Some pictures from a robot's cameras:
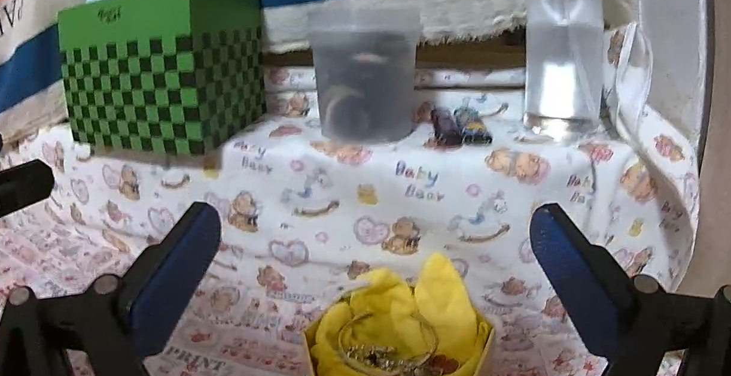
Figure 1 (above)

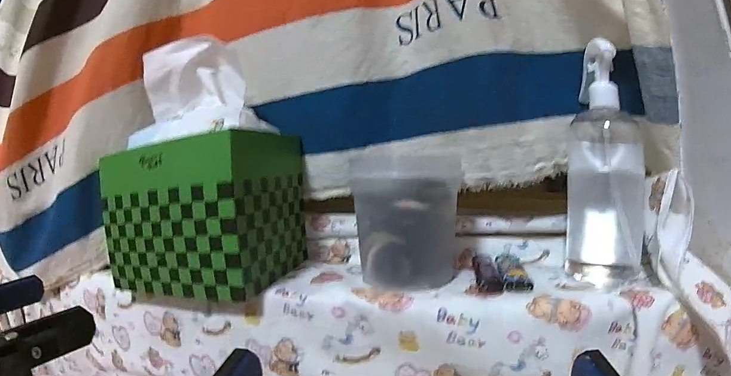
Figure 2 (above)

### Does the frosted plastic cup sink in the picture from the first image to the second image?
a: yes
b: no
a

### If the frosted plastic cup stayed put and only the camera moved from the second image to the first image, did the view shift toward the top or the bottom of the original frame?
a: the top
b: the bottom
b

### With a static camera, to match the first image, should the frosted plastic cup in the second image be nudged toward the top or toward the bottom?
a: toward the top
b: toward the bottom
a

